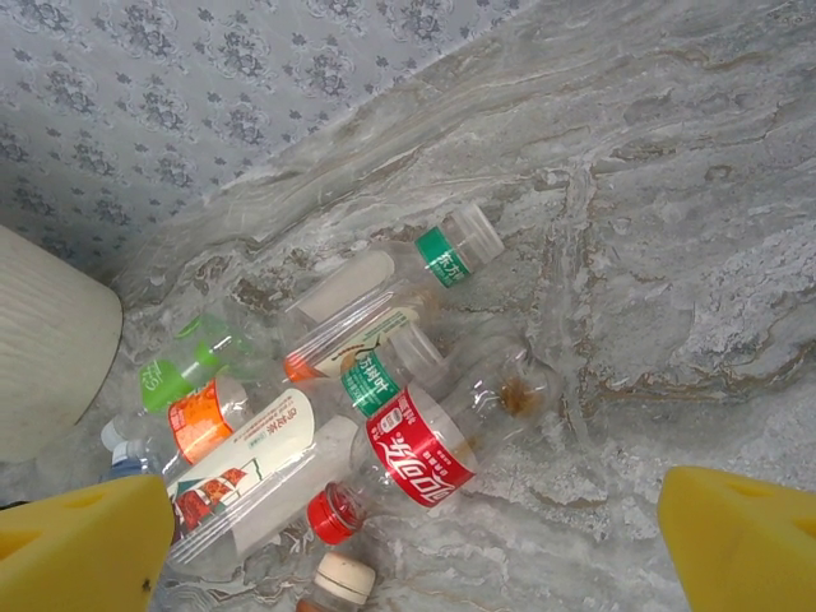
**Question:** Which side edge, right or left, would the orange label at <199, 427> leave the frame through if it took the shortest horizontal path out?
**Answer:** Left

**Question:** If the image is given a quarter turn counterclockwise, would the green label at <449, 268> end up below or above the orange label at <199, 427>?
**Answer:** Above

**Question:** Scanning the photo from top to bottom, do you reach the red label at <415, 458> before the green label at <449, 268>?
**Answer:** No

